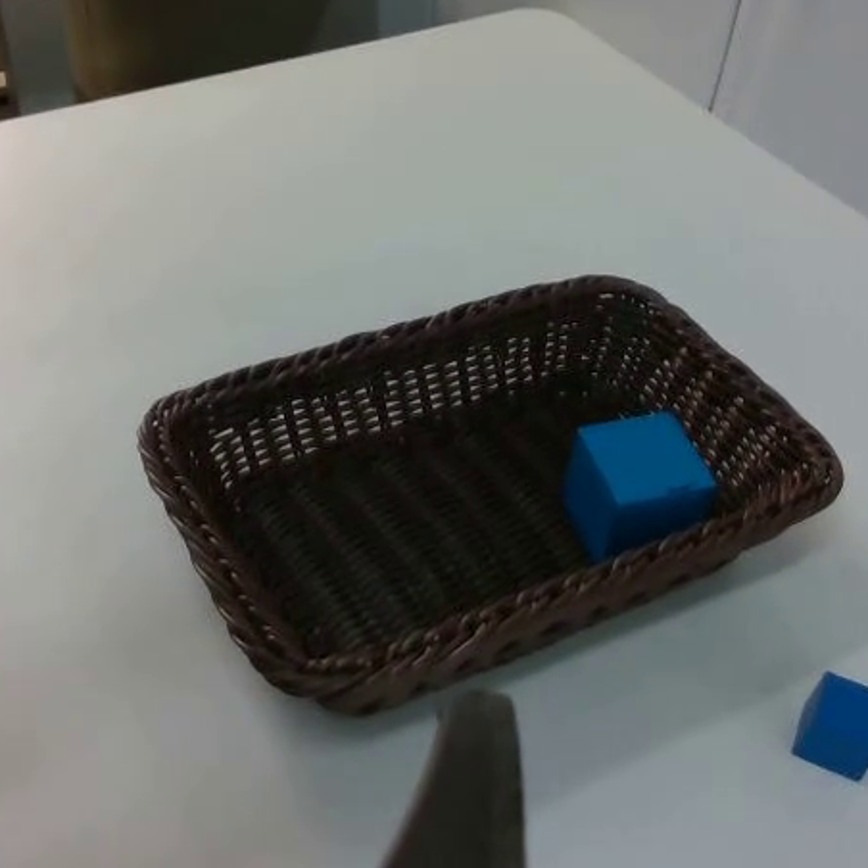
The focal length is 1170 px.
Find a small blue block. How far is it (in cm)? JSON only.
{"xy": [845, 723], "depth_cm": 49.2}
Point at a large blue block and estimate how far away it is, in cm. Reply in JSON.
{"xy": [640, 481], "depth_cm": 53.2}
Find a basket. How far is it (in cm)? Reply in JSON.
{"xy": [202, 517], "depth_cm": 49.6}
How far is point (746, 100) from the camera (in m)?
0.90
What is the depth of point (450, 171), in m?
0.84
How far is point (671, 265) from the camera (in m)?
0.78
